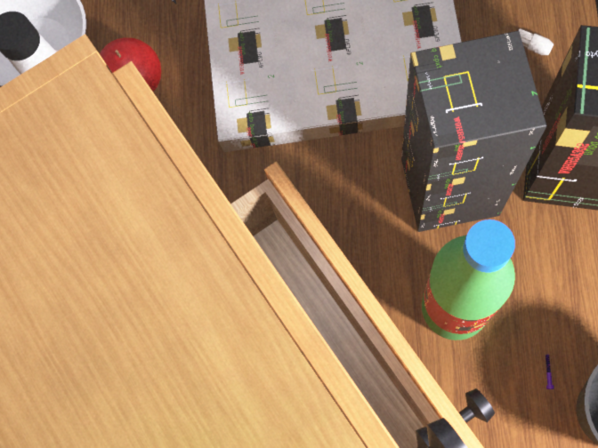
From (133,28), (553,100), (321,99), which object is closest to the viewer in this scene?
(553,100)

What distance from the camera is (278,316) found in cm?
37.2

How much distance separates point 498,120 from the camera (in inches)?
21.09

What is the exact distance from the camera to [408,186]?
2.430 feet

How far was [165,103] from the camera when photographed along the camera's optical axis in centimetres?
79.9

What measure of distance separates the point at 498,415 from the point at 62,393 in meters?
0.441

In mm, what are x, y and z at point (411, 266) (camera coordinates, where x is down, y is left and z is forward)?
(38, -102, 733)

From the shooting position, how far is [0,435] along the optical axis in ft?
1.166

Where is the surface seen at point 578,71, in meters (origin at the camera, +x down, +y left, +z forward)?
(-0.106, -0.194, 0.555)

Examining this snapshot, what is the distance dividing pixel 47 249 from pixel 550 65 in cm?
55.9

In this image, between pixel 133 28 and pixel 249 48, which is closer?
pixel 249 48

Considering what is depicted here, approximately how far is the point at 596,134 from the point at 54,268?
0.390 metres

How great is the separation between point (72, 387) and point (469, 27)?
0.575m

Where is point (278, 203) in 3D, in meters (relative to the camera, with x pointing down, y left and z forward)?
(-0.017, 0.016, 0.658)

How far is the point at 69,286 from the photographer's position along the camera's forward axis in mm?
371

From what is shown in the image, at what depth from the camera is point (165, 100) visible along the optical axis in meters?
0.800

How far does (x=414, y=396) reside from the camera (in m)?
0.607

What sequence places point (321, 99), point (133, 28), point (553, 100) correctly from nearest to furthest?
point (553, 100) < point (321, 99) < point (133, 28)

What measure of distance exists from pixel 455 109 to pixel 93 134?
0.255m

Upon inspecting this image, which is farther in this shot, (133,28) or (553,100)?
(133,28)

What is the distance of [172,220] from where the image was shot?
37.5 cm

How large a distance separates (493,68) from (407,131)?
132mm
